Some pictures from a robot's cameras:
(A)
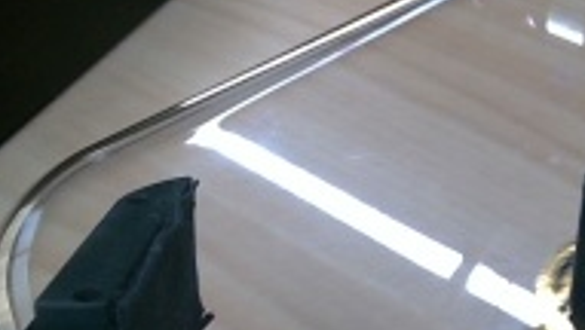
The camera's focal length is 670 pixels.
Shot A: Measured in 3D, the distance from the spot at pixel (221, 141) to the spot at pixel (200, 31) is 2.0 in.
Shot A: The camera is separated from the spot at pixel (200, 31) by 9.2 in.
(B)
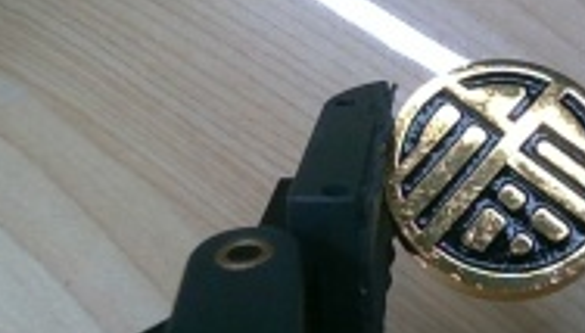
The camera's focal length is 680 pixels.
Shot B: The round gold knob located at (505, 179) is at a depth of 3.4 in.
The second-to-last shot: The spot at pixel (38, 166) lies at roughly 8.2 in from the camera.
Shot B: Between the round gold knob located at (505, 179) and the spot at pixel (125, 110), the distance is 4.1 in.
